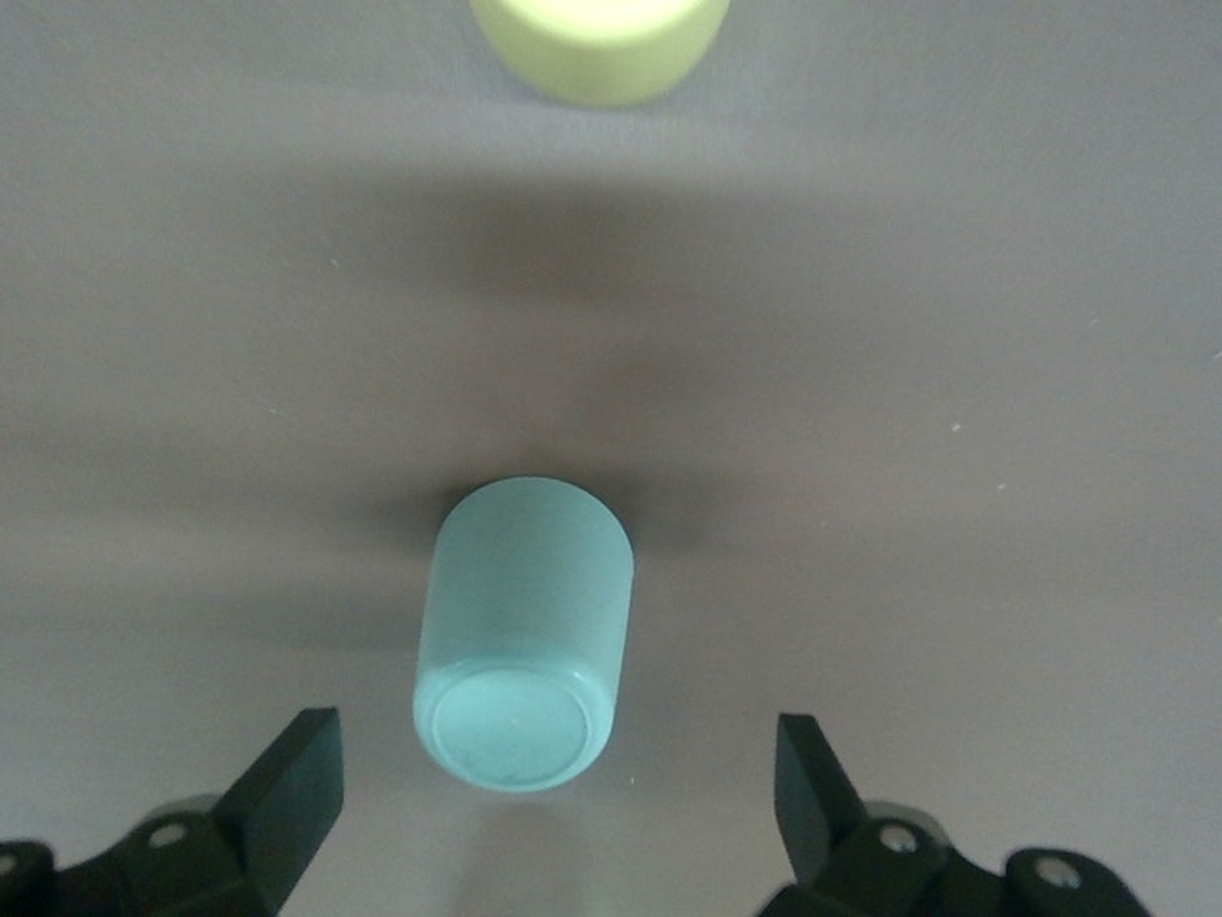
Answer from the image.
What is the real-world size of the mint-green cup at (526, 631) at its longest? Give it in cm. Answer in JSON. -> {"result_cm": 10.2}
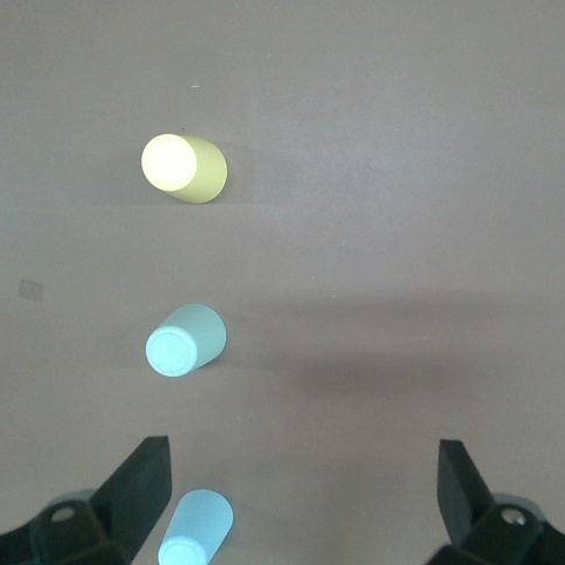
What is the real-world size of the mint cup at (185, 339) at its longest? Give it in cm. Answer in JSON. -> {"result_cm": 9.7}
